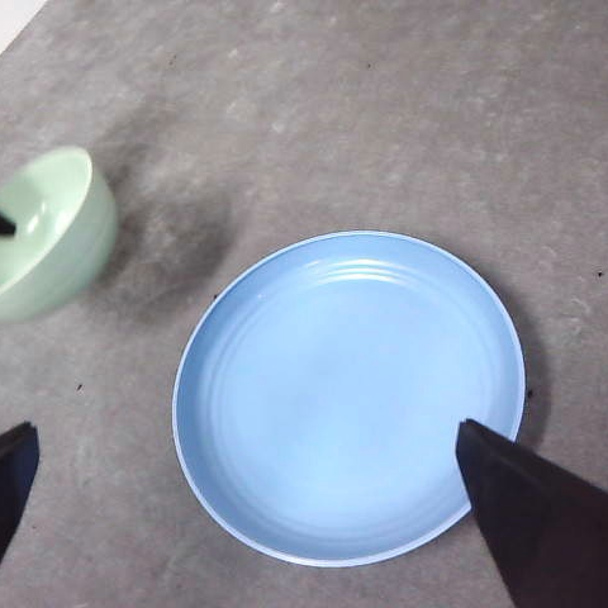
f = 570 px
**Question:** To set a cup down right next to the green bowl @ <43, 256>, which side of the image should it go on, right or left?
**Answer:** left

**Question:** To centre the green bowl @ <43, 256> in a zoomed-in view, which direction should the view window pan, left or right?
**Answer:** left

